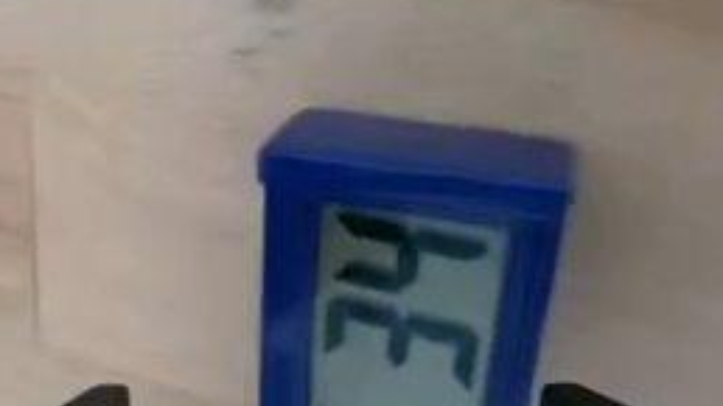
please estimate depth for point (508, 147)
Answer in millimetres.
107
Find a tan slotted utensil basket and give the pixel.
Can't see any tan slotted utensil basket
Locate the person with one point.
Not in the image
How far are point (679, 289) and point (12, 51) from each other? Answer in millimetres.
95
